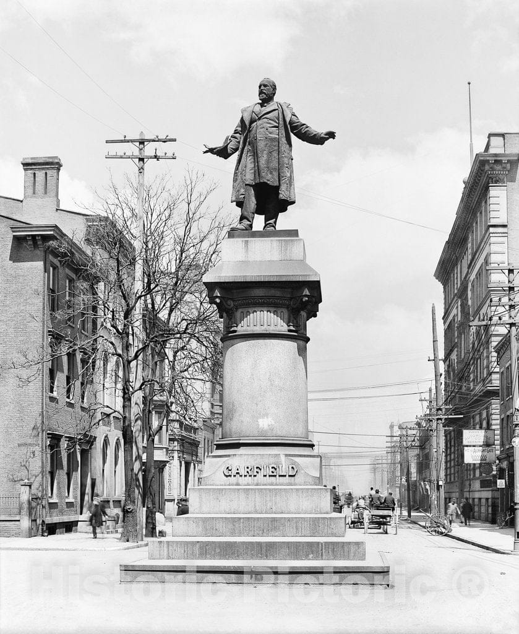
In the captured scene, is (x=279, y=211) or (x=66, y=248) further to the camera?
(x=66, y=248)

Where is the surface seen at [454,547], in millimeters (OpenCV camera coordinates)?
(6775, 7990, 32500)

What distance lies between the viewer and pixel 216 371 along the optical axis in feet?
101

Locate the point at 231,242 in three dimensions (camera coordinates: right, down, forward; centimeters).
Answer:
(-42, -112, 1398)

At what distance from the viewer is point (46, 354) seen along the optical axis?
1427 inches

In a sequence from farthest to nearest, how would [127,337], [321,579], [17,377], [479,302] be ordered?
[479,302] → [17,377] → [127,337] → [321,579]

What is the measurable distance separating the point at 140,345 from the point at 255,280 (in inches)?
753

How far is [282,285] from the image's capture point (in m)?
13.4

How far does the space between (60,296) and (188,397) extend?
13.7 metres

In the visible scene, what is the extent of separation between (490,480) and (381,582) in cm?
5004

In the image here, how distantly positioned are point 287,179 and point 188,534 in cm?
554

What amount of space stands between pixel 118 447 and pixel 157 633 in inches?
1802

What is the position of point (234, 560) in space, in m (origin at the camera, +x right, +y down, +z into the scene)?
(-0.30, 2.99, 11.49)

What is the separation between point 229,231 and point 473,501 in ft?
189

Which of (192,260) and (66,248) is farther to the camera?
(66,248)

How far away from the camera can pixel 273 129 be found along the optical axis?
47.0 feet

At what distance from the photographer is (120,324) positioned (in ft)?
120

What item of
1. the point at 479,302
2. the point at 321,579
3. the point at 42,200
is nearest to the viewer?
the point at 321,579

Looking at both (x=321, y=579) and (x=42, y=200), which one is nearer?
(x=321, y=579)

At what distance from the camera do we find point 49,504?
39.4 metres

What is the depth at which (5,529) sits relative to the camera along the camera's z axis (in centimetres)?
3716

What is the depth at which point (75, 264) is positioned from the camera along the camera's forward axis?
42562mm

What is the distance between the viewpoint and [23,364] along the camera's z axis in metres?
36.7
